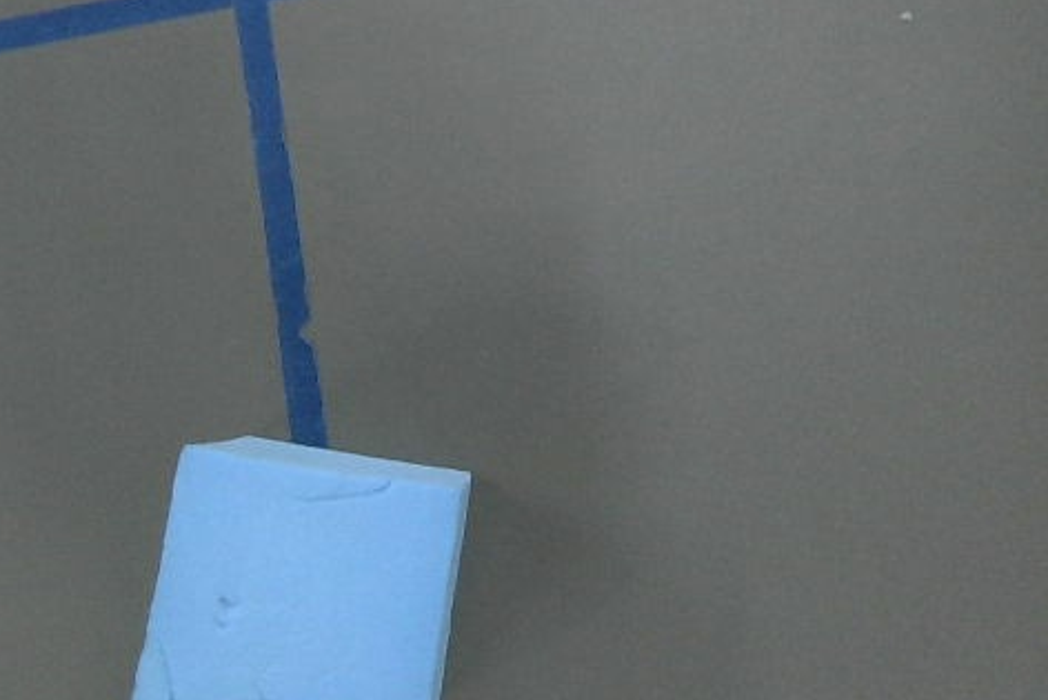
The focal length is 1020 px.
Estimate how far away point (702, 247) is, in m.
0.276
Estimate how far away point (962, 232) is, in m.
0.271
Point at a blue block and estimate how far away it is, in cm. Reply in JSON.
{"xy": [300, 612], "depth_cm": 20.5}
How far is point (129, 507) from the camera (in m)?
0.277
